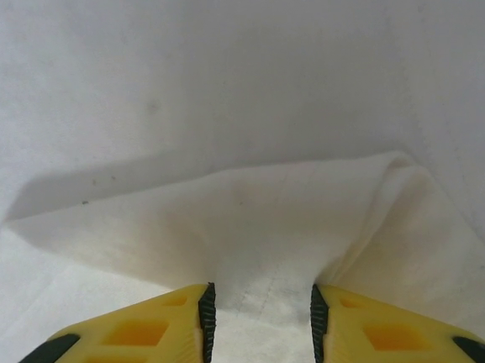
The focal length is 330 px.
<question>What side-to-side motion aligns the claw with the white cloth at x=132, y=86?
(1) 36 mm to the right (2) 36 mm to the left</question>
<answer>2</answer>
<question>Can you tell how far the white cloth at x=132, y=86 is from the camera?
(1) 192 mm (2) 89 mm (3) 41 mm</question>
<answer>2</answer>
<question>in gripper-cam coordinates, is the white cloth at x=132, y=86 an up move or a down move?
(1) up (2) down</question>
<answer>1</answer>
